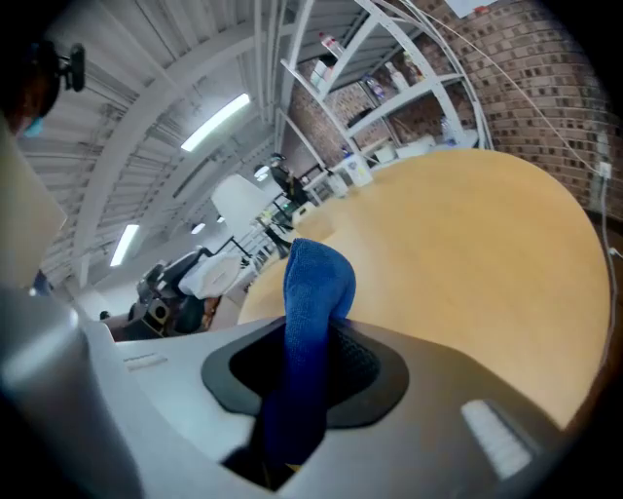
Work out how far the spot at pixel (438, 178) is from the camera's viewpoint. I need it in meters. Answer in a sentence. The spot at pixel (438, 178) lies at roughly 0.30 metres from the camera.
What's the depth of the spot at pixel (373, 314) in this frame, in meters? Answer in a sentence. The spot at pixel (373, 314) sits 0.20 metres from the camera.
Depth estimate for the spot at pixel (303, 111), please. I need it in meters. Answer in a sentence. The spot at pixel (303, 111) sits 2.21 metres from the camera.
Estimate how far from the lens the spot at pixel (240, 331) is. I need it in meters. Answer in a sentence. In camera coordinates, the spot at pixel (240, 331) has a depth of 0.07 metres.
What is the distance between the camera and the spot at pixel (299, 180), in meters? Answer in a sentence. In this image, the depth of the spot at pixel (299, 180) is roughly 2.50 metres.
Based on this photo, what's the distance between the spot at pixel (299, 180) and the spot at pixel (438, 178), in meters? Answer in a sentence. The spot at pixel (299, 180) and the spot at pixel (438, 178) are 2.45 metres apart.
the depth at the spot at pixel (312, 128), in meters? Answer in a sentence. Measured from the camera, the spot at pixel (312, 128) is 2.44 metres away.
